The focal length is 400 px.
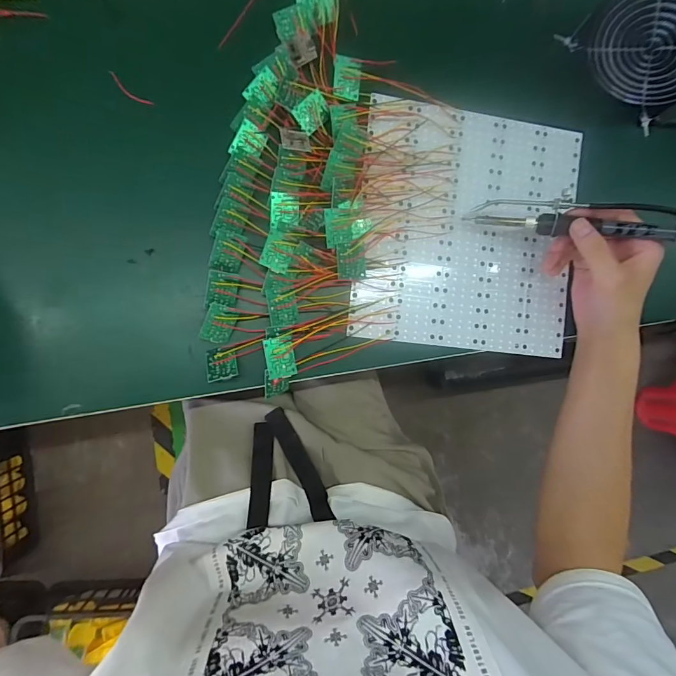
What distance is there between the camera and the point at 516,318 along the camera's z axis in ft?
1.36

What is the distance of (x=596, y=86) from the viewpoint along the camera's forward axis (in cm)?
40.8

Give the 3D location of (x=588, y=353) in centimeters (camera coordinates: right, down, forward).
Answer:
(24.9, 1.6, 39.3)

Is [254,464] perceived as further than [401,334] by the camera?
Yes

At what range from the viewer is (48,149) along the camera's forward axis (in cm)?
36.2

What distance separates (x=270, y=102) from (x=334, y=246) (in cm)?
14.4

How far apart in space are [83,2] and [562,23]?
0.46m

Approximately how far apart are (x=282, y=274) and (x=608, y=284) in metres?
0.28

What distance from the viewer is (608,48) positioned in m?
0.39

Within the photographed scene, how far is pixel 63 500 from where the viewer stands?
1.01 m

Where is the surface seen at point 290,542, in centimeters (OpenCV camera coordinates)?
(-4.7, 20.4, 40.3)

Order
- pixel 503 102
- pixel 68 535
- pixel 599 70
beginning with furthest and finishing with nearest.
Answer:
pixel 68 535 > pixel 503 102 > pixel 599 70

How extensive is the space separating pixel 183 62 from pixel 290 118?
110 millimetres

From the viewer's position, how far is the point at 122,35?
14.32 inches

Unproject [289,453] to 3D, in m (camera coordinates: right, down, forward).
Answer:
(-0.060, 0.142, 0.497)

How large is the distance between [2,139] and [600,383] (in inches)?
22.96

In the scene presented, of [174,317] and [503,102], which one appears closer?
[174,317]

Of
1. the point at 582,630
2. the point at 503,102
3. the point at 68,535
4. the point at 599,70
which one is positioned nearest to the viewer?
the point at 582,630

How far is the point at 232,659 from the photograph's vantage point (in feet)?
0.95

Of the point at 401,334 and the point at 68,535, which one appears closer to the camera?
the point at 401,334

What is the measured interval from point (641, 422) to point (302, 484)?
139.9 centimetres

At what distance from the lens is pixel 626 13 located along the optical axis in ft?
1.20

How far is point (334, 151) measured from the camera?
37.0cm
